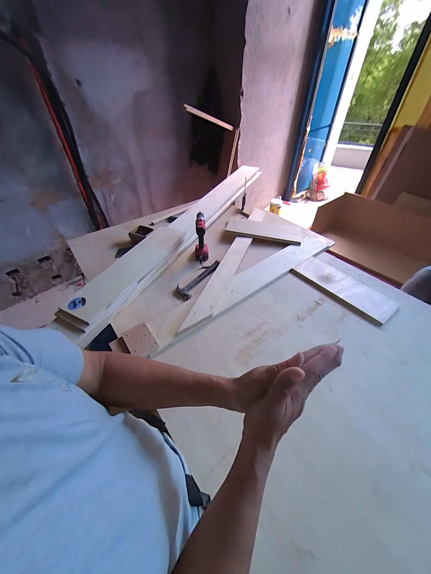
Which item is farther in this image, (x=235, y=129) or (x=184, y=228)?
(x=235, y=129)

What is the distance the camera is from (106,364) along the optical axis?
15.73 inches

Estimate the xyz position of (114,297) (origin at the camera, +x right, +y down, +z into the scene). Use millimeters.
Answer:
(-441, 45, 968)

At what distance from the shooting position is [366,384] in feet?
2.59

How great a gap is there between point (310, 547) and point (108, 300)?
3.194ft

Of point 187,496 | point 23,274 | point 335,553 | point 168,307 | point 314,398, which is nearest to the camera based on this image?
point 187,496

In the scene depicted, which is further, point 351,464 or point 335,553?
point 351,464

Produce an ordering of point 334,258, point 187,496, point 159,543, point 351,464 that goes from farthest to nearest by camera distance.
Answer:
point 334,258, point 351,464, point 187,496, point 159,543

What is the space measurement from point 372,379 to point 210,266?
0.86 m

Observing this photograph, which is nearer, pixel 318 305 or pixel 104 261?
pixel 318 305

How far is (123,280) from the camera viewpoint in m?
1.05

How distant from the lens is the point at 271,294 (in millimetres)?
1067

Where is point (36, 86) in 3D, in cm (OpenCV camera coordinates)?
(-111.1, -124.9, 138.3)

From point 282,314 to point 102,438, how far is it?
839 mm

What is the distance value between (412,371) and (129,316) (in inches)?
44.32

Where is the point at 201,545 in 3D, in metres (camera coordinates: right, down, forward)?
(-0.018, 0.326, 0.281)

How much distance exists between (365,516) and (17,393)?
796 mm

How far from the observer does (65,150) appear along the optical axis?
1.72 m

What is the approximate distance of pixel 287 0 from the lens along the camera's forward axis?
5.789 ft

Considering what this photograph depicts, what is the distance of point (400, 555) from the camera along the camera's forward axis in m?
0.49

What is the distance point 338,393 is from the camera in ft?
2.55

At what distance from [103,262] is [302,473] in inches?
51.67

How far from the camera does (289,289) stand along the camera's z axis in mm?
1101
